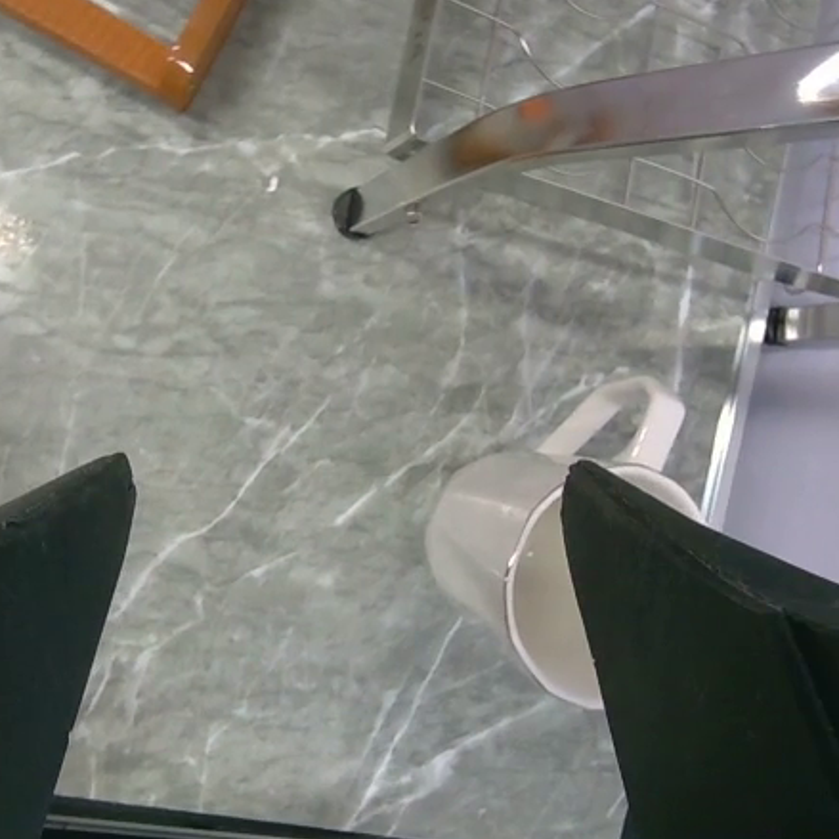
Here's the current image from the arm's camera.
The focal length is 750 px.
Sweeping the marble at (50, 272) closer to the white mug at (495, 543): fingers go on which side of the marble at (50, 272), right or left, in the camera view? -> left
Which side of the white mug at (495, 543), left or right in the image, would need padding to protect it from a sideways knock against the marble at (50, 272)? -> left
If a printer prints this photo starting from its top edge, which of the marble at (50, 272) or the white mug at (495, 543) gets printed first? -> the marble
